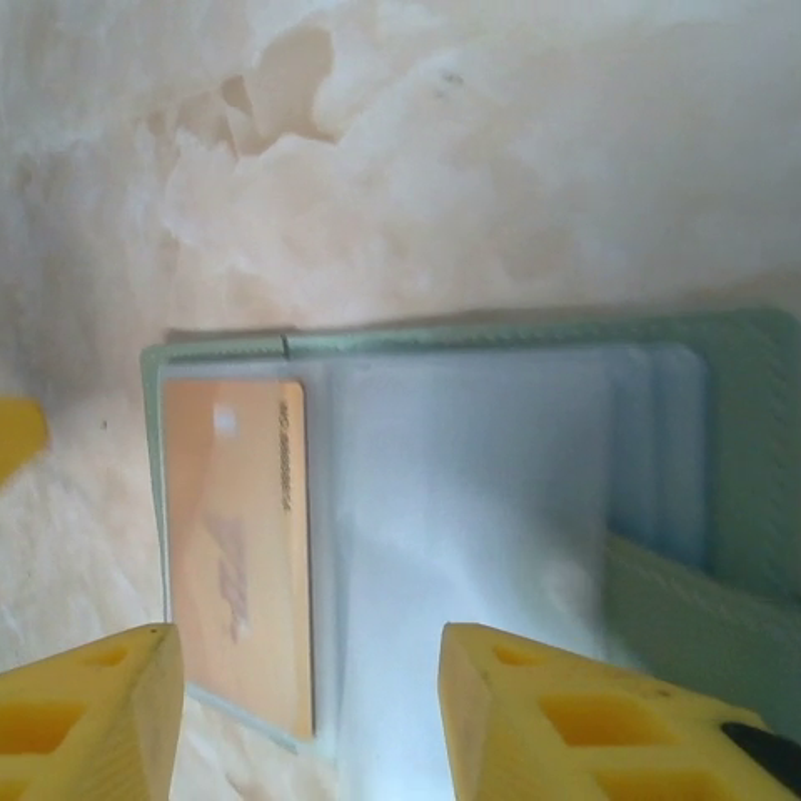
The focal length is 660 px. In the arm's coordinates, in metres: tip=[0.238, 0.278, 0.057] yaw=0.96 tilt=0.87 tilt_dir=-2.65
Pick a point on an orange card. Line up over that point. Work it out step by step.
Orange card: at (242, 553)
Where the gripper would land: (493, 571)
Offset right in the image: about -0.066 m
Offset up in the image: about -0.010 m, ignoring height (the point only appears above the landing spot because of the viewpoint)
Image right, in the arm's axes = (cos(yaw), sin(yaw)) = (cos(0.96), sin(0.96)) = (0.574, 0.819)
Image up, in the arm's axes = (-sin(yaw), cos(yaw)) = (-0.819, 0.574)
Move = offset right * image right + offset up * image up = -0.066 * (0.574, 0.819) + (-0.010) * (-0.819, 0.574) = (-0.030, -0.060) m
New position = tip + move = (0.238, 0.278) + (-0.030, -0.060) = (0.208, 0.218) m
Distance to move = sqrt((-0.030)^2 + (-0.060)^2) = 0.067 m
Lined up before moving (within 0.02 m)? 0.067 >= 0.02, so no
